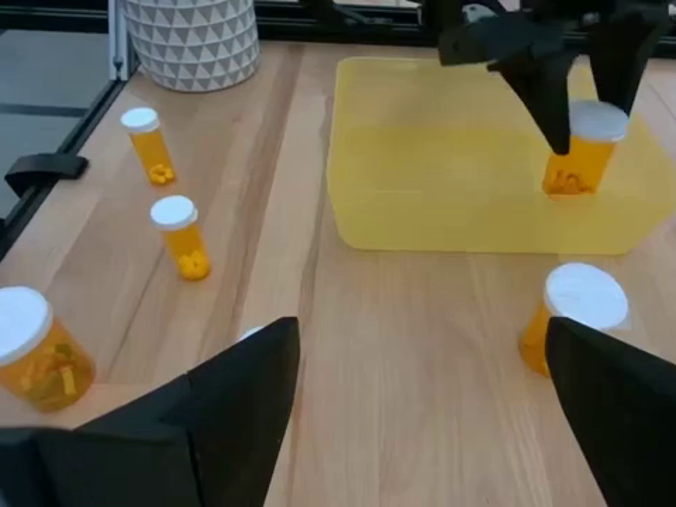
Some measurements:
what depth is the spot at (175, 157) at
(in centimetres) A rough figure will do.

43 centimeters.

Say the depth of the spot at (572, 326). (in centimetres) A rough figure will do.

9 centimeters.

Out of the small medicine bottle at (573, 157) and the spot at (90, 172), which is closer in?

The small medicine bottle at (573, 157).

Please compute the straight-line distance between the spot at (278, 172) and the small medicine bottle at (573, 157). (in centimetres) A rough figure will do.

24 centimeters.

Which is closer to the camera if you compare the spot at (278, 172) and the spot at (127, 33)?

The spot at (278, 172).

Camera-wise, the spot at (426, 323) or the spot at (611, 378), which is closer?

The spot at (611, 378).

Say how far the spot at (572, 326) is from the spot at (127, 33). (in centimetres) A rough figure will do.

57 centimeters.

